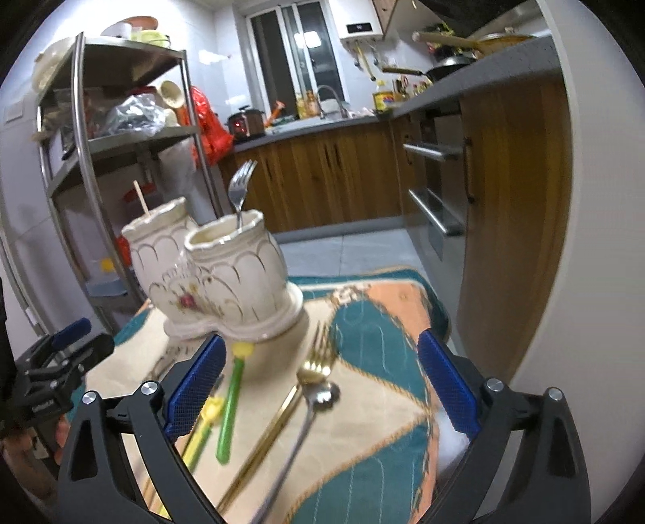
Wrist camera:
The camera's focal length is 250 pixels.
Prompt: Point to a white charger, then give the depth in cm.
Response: Can't see any white charger

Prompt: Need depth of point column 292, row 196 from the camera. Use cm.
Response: 162.9 centimetres

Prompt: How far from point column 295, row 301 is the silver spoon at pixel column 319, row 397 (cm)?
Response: 10.7 centimetres

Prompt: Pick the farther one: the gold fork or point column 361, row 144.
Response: Point column 361, row 144

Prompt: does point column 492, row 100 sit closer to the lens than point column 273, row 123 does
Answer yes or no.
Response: Yes

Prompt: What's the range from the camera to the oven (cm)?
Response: 77.3 centimetres

